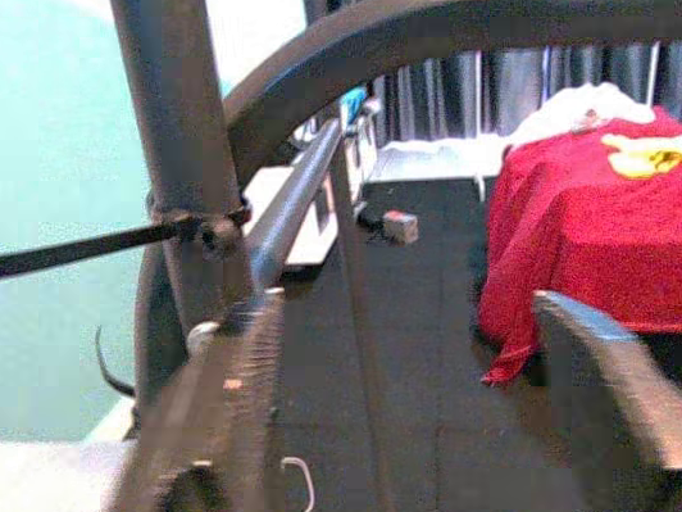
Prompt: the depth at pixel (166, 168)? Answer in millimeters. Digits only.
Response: 102

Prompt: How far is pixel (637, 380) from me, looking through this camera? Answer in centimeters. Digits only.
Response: 7.5

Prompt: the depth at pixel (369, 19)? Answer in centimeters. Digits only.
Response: 11.1

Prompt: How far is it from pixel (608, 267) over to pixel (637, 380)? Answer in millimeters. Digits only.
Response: 1205

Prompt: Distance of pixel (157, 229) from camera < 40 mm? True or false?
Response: false

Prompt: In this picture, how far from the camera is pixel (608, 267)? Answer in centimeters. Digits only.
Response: 114.2

